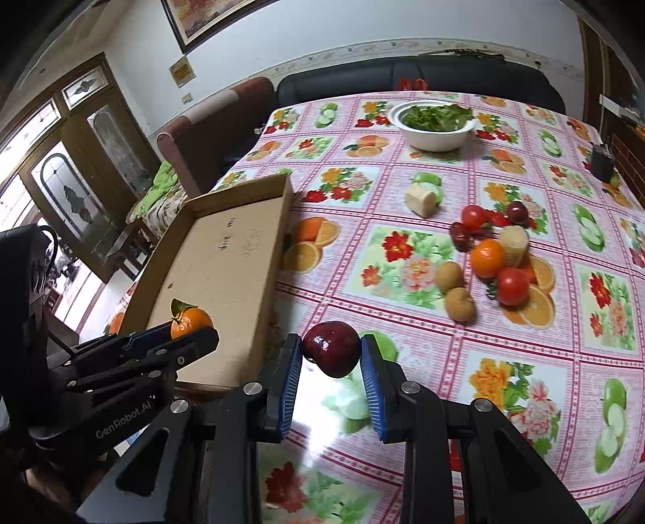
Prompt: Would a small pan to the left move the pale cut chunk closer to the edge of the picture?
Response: yes

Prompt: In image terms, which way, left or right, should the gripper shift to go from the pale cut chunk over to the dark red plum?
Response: left

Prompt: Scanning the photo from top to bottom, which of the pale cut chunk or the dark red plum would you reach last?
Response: the dark red plum

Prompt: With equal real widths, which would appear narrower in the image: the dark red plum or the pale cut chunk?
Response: the pale cut chunk

